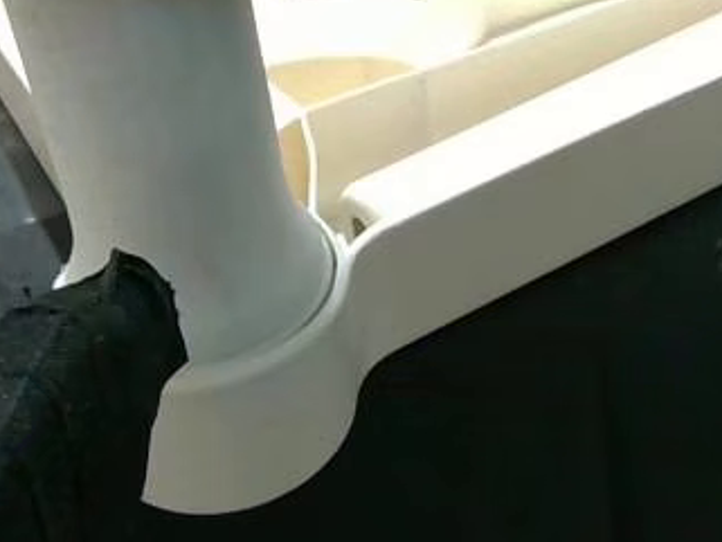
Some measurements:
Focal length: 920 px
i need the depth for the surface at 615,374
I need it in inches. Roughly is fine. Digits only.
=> 8
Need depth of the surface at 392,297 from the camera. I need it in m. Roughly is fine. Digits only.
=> 0.17
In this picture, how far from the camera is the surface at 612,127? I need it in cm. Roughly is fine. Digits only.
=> 18
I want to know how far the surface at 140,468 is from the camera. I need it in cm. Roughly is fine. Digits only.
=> 10
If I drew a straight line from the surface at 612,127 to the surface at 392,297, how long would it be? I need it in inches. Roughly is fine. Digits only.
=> 2
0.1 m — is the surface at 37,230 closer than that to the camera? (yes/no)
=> no
